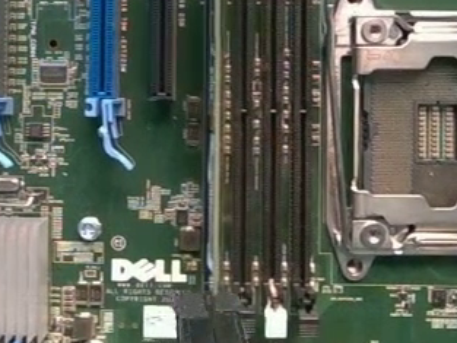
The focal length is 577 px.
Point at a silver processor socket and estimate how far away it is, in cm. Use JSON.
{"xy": [438, 127], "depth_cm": 20.0}
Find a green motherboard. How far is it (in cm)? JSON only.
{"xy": [66, 171], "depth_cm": 20.7}
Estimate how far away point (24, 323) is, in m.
0.20
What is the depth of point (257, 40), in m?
0.20
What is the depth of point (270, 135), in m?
0.20
